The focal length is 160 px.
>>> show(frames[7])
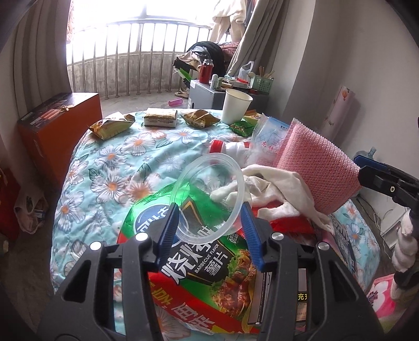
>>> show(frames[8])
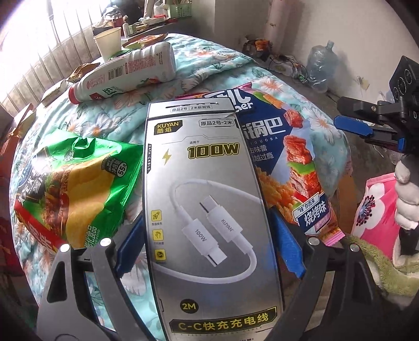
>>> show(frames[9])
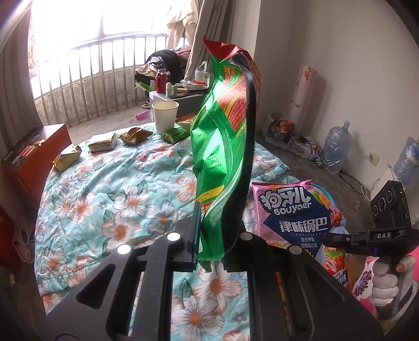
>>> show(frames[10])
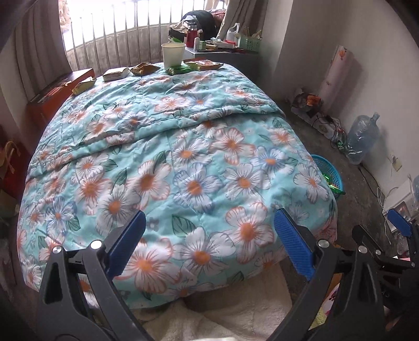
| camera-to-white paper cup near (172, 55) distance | 39 cm |
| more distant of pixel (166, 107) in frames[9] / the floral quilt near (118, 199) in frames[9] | Pixel (166, 107) in frames[9] |
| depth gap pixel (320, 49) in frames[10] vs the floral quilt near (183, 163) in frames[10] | 78 cm |
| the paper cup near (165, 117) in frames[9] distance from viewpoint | 40 cm |
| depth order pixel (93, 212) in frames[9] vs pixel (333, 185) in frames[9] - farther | Pixel (333, 185) in frames[9] |
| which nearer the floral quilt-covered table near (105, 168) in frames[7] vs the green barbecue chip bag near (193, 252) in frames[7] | The green barbecue chip bag |
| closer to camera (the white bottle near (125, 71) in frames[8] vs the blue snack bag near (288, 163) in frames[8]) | The blue snack bag |
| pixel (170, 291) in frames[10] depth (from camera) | 14 cm |
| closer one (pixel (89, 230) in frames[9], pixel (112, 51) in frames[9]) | Pixel (89, 230) in frames[9] |
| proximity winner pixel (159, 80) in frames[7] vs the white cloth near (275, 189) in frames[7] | The white cloth near (275, 189) in frames[7] |
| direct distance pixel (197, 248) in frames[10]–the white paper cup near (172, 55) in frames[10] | 49 cm |
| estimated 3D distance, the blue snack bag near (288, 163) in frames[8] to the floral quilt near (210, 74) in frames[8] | 18 cm |
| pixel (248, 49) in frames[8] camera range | 104 cm |
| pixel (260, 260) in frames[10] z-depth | 17 cm |
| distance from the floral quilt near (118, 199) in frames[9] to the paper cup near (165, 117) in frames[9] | 25 cm |
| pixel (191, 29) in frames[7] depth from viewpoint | 156 cm |
